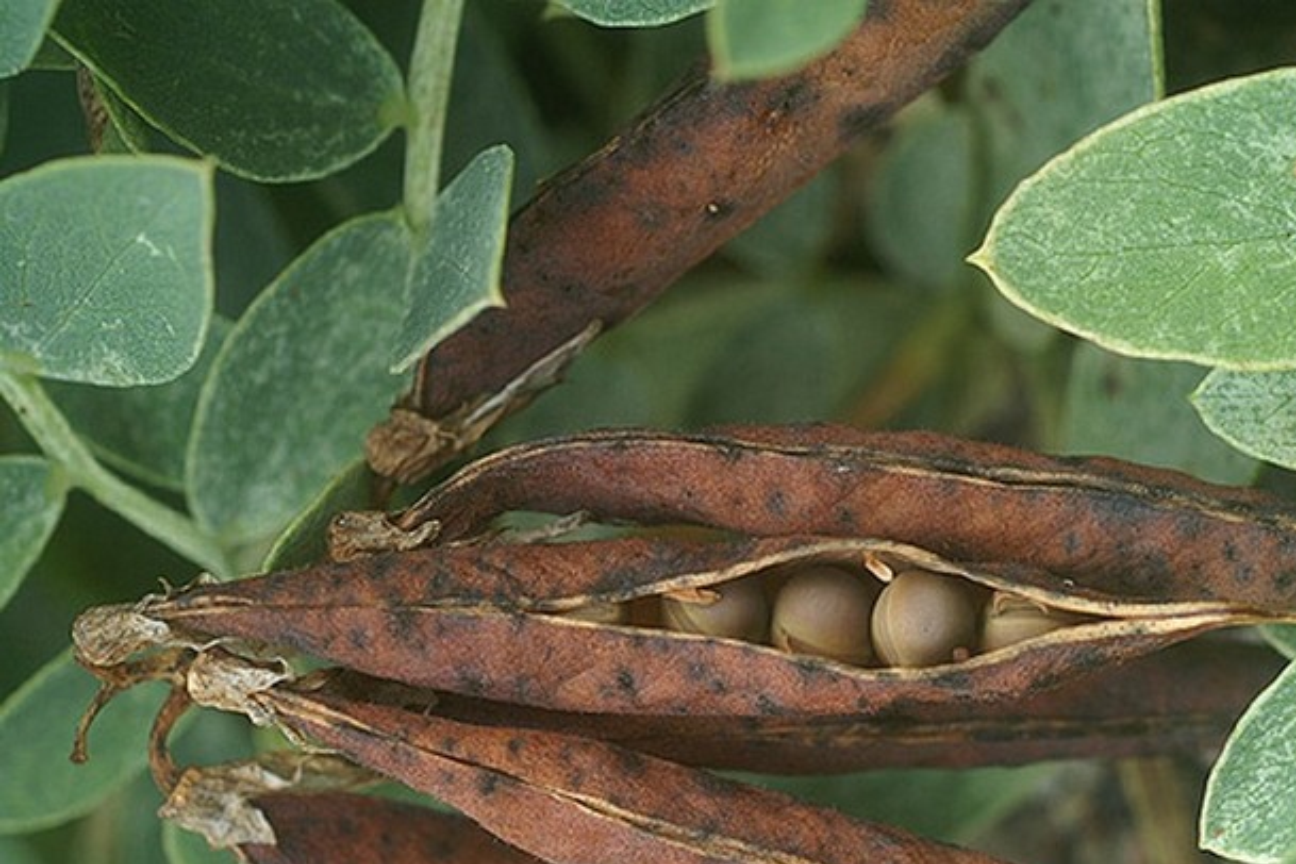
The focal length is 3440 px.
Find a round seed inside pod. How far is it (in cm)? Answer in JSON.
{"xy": [720, 609], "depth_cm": 15.8}
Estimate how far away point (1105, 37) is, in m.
0.174
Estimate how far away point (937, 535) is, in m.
0.155
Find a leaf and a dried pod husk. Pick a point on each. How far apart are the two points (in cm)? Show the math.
Leaf: pixel (1290, 220), depth ≈ 14.6 cm
Dried pod husk: pixel (635, 665), depth ≈ 15.3 cm
Gap in the image plane ≈ 3.4 cm
Depth gap = 15.3 - 14.6 = 0.7 cm
Total distance = √(gap in the image plane² + depth gap²) = √(3.4² + 0.7²) = 3.5 cm
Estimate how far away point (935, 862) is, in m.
0.156
